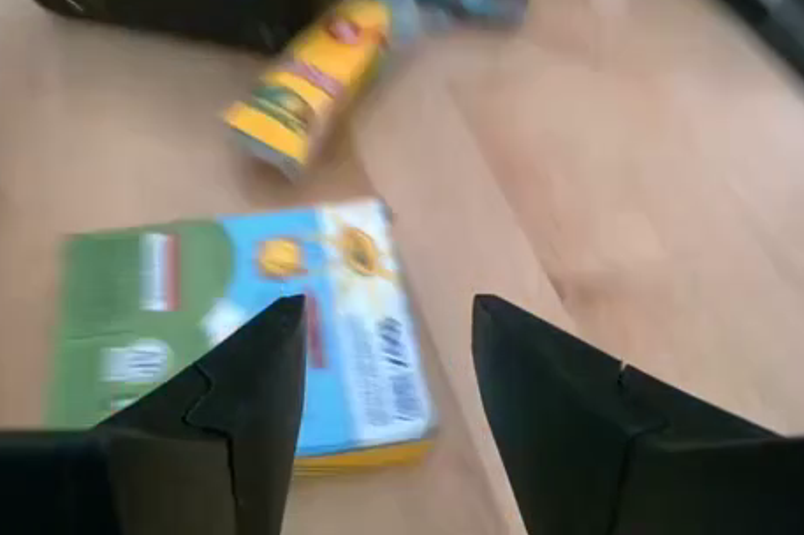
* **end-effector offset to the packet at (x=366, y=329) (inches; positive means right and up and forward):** (-0.1, -1.0, 1.6)
